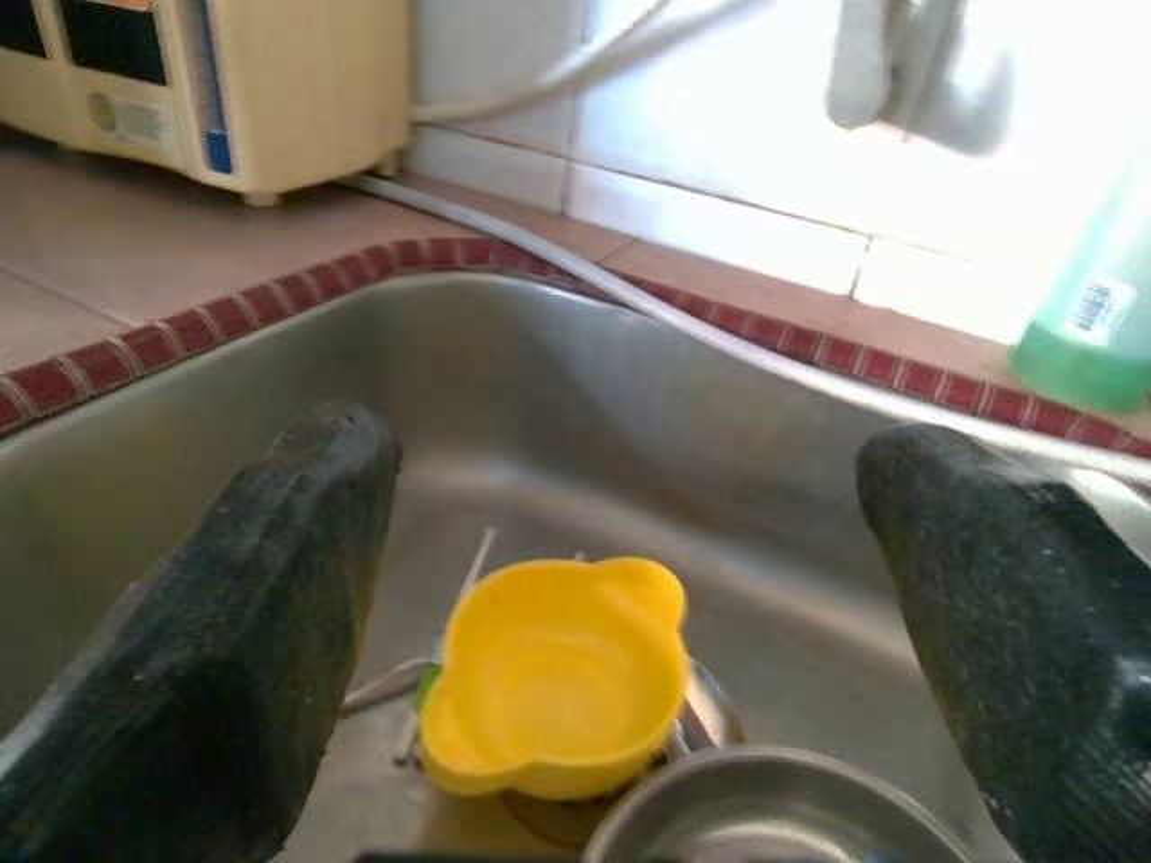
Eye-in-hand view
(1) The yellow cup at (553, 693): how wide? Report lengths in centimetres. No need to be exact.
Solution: approximately 11 centimetres
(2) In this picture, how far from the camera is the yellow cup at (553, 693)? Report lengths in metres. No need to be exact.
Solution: approximately 0.31 metres
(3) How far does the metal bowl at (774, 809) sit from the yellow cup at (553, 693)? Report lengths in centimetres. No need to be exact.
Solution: approximately 10 centimetres
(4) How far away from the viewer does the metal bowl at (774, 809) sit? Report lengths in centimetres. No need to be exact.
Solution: approximately 29 centimetres
